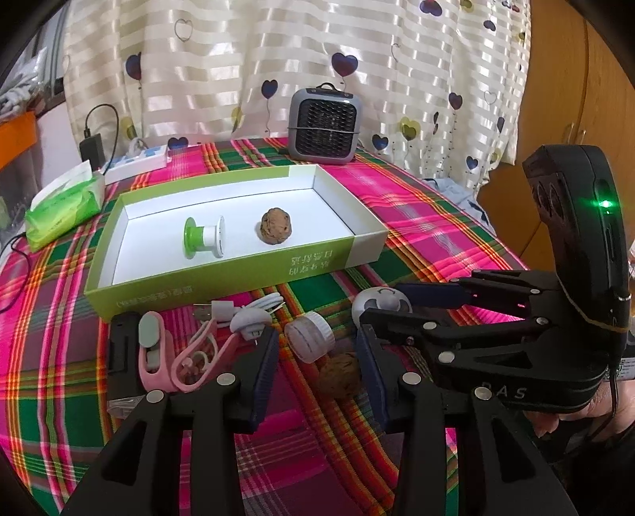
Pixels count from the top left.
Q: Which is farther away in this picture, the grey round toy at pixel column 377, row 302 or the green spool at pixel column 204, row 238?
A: The green spool.
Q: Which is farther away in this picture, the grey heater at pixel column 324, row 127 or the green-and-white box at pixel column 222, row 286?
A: The grey heater.
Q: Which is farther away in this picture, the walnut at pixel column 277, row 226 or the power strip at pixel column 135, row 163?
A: The power strip.
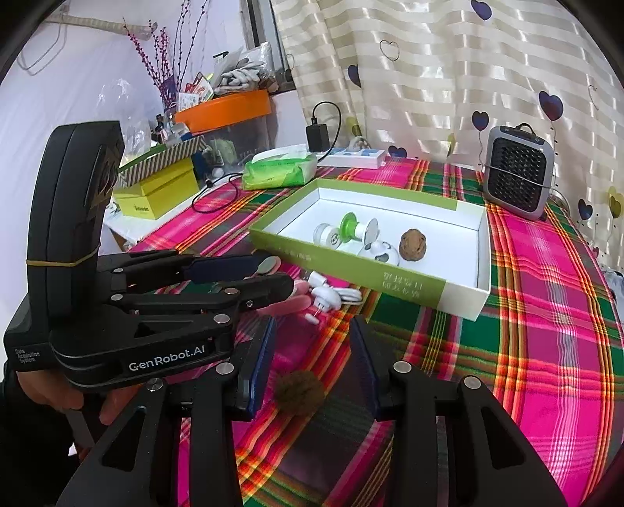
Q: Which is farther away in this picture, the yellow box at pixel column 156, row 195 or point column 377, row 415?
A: The yellow box at pixel column 156, row 195.
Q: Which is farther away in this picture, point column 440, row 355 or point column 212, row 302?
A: Point column 440, row 355.
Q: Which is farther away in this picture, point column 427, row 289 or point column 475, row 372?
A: Point column 427, row 289.
